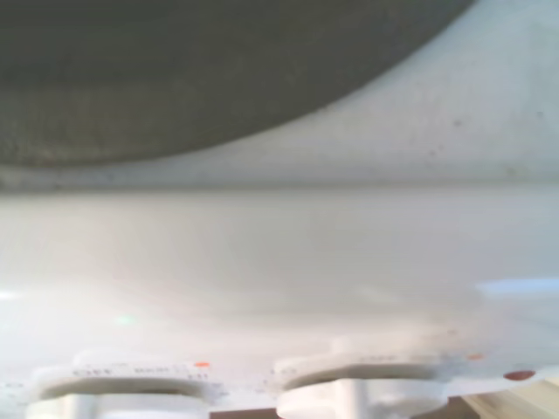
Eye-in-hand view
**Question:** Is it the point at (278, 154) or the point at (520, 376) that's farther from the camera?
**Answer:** the point at (520, 376)

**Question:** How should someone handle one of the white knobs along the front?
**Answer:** Grip it and turn gently.

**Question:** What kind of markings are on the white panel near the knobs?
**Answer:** There is small, blurry lettering along with a few reddish-orange marks.

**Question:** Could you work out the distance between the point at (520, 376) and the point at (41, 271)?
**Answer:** 13.8 centimeters

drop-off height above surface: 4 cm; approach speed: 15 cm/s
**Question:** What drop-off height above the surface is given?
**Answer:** The drop-off height is given as 4 cm above the surface.

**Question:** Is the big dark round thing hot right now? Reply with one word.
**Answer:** Unknown

